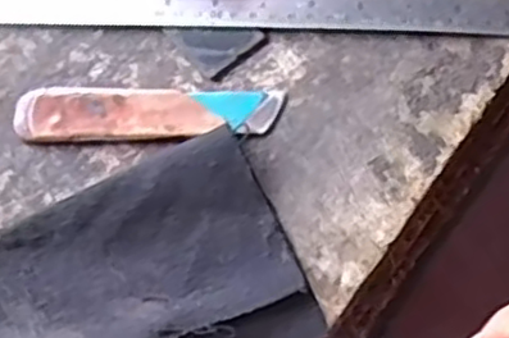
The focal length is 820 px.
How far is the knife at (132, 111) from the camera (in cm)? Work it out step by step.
Edge pixels: (14, 114), (279, 114)
True span across the view ≈ 13.3 cm
Apparent span = 279 − 14 = 265 px
Depth = focal length × true span / apparent span = 820 × 13.3 / 265 = 41.2 cm
